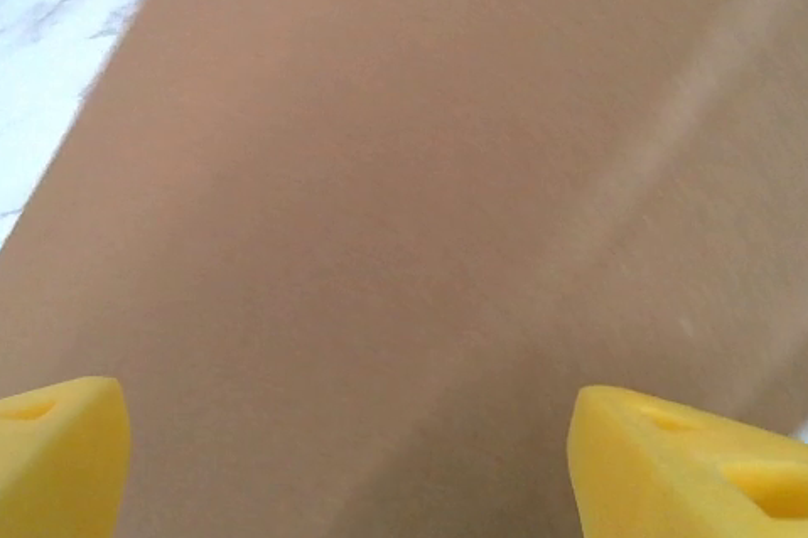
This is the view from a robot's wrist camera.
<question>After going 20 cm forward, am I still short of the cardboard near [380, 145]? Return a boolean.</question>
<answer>False</answer>
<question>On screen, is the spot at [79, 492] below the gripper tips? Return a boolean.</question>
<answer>True</answer>
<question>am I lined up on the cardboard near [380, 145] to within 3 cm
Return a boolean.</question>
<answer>True</answer>
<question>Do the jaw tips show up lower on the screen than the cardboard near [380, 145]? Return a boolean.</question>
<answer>True</answer>
